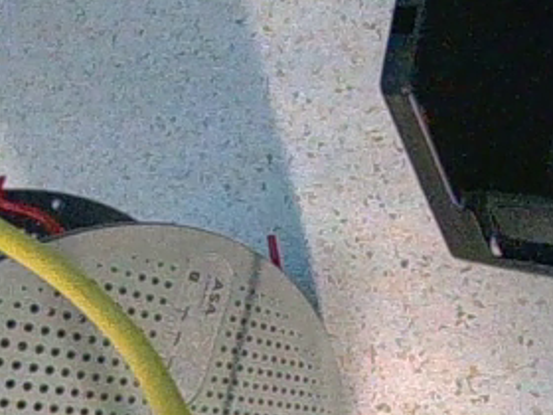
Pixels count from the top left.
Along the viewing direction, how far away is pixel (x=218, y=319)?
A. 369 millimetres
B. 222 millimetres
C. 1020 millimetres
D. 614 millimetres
B. 222 millimetres
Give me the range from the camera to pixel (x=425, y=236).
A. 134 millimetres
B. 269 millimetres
B. 269 millimetres
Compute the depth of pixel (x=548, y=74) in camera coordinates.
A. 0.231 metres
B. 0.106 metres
A. 0.231 metres
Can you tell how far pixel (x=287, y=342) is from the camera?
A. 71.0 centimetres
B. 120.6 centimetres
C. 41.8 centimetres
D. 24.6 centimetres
D. 24.6 centimetres
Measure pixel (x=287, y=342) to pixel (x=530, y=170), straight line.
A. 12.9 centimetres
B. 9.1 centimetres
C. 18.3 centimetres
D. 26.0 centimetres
B. 9.1 centimetres
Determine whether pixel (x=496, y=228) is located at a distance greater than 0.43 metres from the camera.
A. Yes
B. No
B. No
